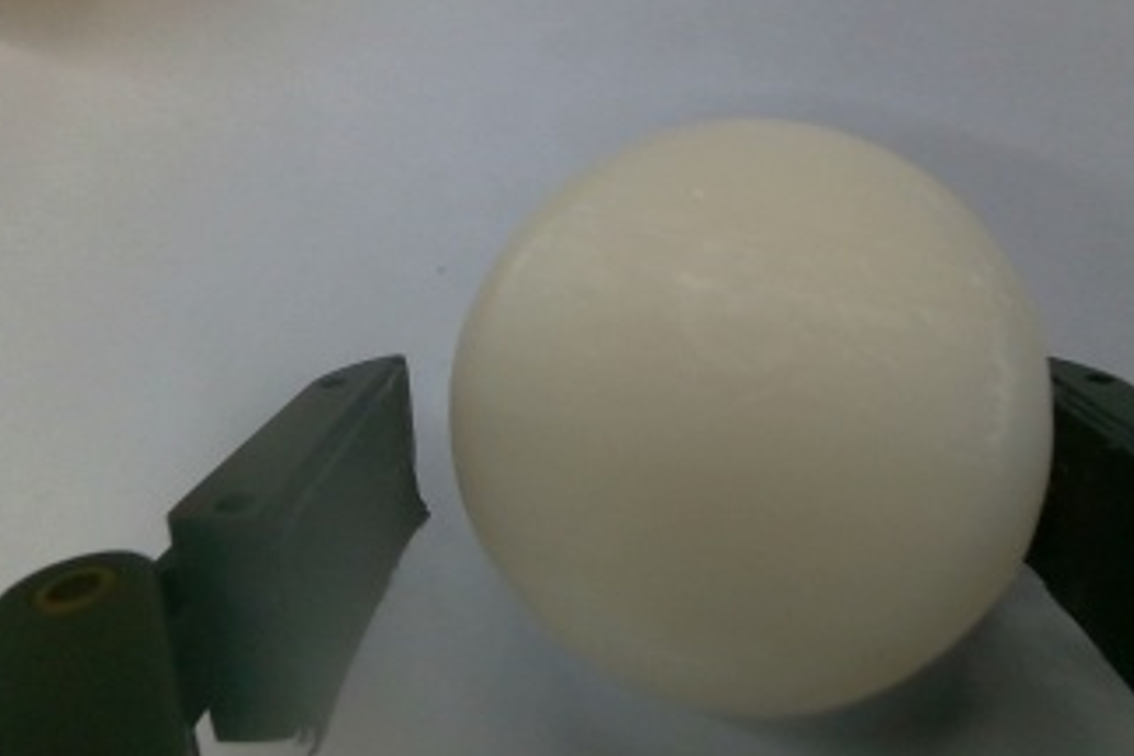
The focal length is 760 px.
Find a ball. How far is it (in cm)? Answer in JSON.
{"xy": [750, 411], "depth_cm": 6.8}
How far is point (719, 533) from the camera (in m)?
0.07
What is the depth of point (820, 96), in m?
0.12
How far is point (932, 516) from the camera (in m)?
0.07
